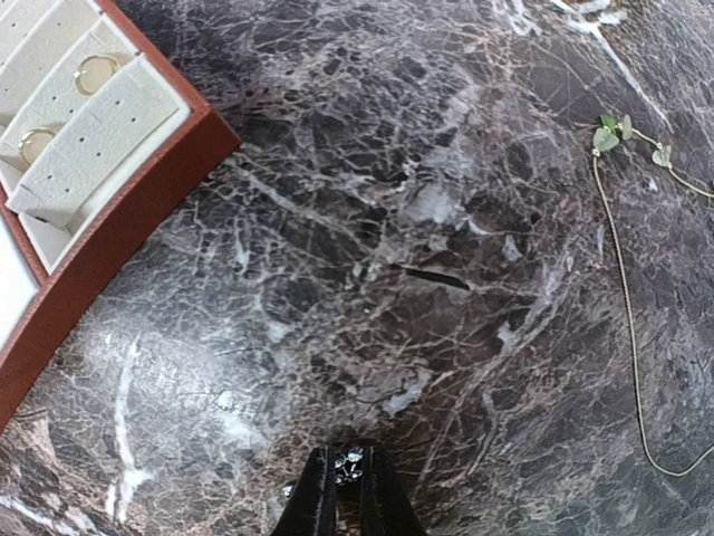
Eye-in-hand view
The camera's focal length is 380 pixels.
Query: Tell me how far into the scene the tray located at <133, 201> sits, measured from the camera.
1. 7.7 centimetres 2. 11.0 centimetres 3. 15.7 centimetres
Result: 1. 7.7 centimetres
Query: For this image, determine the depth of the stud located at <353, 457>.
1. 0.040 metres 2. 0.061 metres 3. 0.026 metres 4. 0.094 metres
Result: 4. 0.094 metres
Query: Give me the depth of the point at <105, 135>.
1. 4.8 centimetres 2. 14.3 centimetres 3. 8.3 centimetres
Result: 3. 8.3 centimetres
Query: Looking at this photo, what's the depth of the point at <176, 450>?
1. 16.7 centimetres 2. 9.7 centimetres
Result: 2. 9.7 centimetres
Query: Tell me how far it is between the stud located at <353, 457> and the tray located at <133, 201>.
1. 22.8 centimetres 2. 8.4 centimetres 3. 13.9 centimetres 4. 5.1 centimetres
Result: 2. 8.4 centimetres
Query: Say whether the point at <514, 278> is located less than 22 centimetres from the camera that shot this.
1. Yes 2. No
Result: 1. Yes
